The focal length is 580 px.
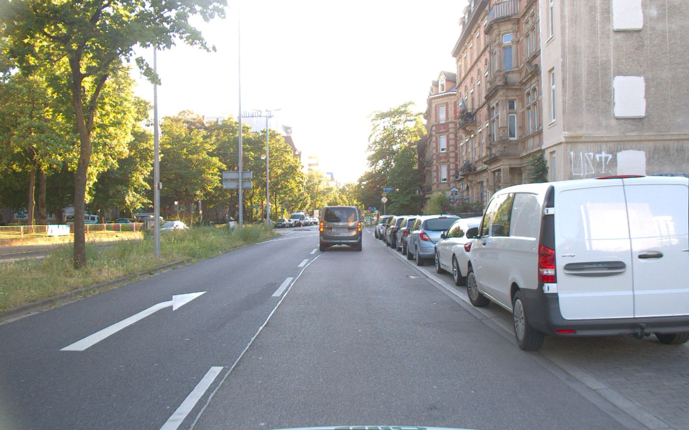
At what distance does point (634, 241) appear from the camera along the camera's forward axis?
5850 mm

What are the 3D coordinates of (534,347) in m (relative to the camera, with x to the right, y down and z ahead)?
(2.13, 1.50, 6.69)

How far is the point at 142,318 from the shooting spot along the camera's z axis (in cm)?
841

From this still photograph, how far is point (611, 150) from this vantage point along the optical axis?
83.7 feet

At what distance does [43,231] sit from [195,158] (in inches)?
891

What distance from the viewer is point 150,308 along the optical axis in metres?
9.33

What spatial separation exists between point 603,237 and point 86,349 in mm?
5601

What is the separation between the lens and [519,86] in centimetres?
3249

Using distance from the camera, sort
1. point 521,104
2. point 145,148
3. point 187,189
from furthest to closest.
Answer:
point 187,189 > point 145,148 > point 521,104

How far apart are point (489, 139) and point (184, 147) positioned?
37552 millimetres

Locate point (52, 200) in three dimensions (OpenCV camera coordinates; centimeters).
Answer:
(-2453, -90, 4775)

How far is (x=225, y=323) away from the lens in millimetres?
8173

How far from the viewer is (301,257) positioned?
826 inches

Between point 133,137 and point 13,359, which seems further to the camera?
point 133,137

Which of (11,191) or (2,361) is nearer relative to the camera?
(2,361)

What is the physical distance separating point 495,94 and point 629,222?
29284 millimetres

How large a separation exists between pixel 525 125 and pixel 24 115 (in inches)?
1238

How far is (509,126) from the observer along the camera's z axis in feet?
108

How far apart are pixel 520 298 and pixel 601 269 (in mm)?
1237

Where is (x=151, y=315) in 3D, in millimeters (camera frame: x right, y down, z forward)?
(-2980, 1490, 8708)

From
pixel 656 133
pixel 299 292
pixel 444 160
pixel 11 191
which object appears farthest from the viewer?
pixel 444 160

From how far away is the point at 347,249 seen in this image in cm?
2587

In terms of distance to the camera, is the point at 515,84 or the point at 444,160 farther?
the point at 444,160
